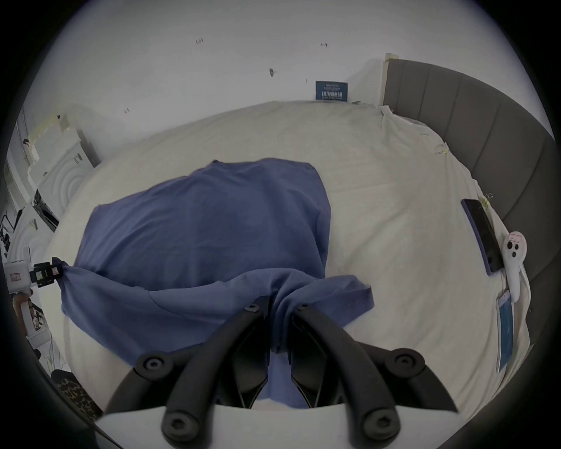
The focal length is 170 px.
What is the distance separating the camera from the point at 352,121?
42.7 centimetres

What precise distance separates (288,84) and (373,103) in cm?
49.2

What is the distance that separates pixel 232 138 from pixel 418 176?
1.549ft

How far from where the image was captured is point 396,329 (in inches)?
4.93

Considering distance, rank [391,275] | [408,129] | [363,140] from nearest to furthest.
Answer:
[391,275] → [363,140] → [408,129]

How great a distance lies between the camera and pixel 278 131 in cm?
41.0

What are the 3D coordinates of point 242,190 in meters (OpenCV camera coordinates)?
(-0.058, -0.052, 0.243)

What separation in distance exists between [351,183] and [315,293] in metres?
0.207

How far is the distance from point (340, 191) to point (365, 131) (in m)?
0.288

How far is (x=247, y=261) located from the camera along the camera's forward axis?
183 millimetres

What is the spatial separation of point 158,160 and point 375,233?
0.610 meters

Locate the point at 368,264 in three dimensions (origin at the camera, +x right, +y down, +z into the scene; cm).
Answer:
(10.3, 4.7, 17.4)

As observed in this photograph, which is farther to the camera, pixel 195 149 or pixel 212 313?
pixel 195 149

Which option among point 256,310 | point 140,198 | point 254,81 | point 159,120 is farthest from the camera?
point 159,120

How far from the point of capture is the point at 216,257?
0.190 m

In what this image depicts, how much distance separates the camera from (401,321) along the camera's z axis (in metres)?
0.129

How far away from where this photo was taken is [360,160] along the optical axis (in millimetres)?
291

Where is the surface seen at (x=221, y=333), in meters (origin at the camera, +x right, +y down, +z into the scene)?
(-0.027, 0.049, 0.062)

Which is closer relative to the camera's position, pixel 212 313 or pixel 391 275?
pixel 212 313

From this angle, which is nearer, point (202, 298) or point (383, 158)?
point (202, 298)

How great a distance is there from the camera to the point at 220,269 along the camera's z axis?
181 millimetres

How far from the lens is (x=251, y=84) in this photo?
653 millimetres

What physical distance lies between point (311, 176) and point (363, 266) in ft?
0.504
